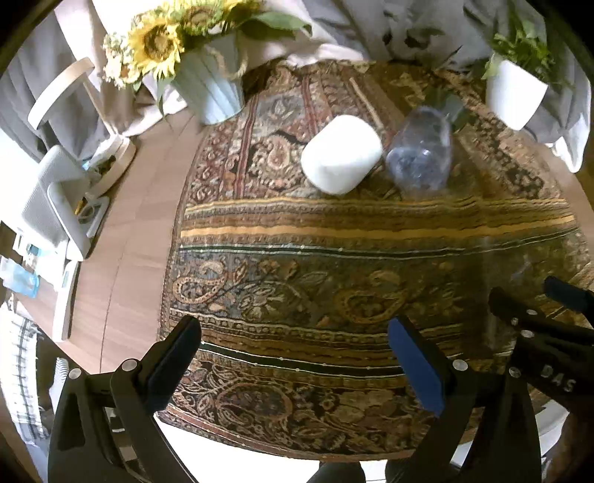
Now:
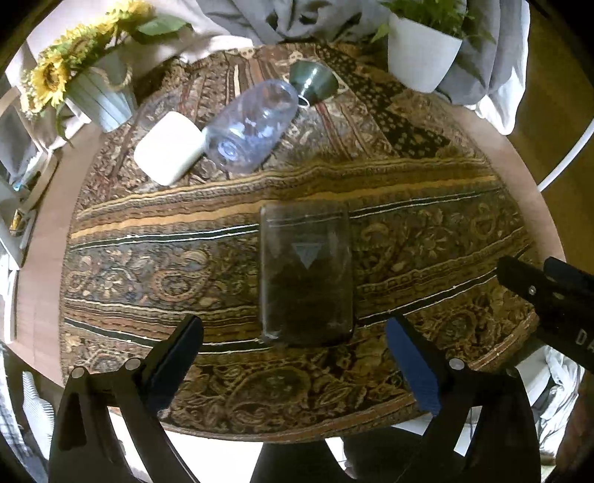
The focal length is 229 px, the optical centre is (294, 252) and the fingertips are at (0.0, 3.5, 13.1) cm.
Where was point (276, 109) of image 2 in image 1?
[446, 137]
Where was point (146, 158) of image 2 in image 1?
[314, 160]
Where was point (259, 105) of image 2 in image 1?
[432, 131]
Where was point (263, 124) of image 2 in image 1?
[442, 150]
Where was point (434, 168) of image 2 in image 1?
[541, 209]
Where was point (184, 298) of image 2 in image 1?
[378, 320]
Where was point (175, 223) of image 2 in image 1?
[355, 238]
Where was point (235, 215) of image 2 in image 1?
[421, 238]
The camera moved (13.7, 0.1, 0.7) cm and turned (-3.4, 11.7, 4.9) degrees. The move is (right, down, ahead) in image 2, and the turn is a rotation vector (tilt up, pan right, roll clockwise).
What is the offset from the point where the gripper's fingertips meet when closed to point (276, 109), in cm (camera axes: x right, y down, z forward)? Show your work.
Same point in image 1: (446, 137)
Lens distortion: too large to triangulate
Estimated depth ≈ 20.8 cm
Right of the camera ≈ -1.9 cm
Down from the camera ≈ -15.2 cm
From the fingertips = (right, down, depth) - fingertips = (-1.9, -15.2, 20.8) - (0.0, 3.5, 13.1) = (-1.9, -18.7, 7.7) cm
Between the fingers? no
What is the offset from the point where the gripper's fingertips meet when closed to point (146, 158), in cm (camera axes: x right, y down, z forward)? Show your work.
Same point in image 1: (314, 160)
Lens distortion: too large to triangulate
Estimated depth ≈ 18.8 cm
Right of the camera ≈ -15.6 cm
Down from the camera ≈ -9.9 cm
From the fingertips = (right, down, depth) - fingertips = (-15.6, -9.9, 18.8) - (0.0, 3.5, 13.1) = (-15.6, -13.4, 5.7) cm
Between the fingers? no
